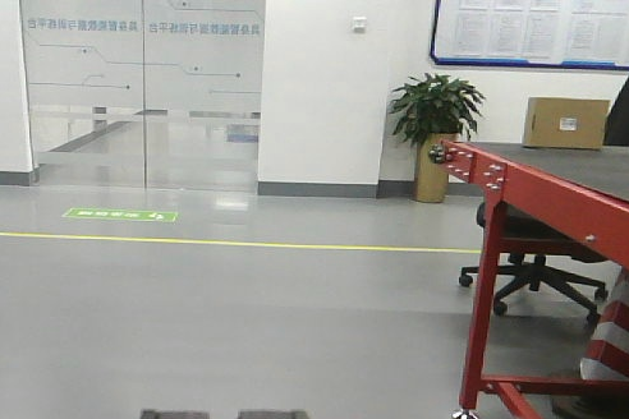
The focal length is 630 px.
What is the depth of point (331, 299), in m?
2.827
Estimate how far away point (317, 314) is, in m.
2.646
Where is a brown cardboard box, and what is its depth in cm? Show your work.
Pixel: (558, 121)
Opposite edges: (525, 121), (603, 125)
Span in pixels = √((603 − 525)² + (125 − 121)²) = 78 px
Real span ≈ 23.1 cm
Depth = focal length × real span ÷ span in pixels = 630 × 23.1 ÷ 78 = 186.6 cm
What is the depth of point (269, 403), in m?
1.934
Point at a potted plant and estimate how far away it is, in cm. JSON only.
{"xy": [437, 105], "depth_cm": 455.6}
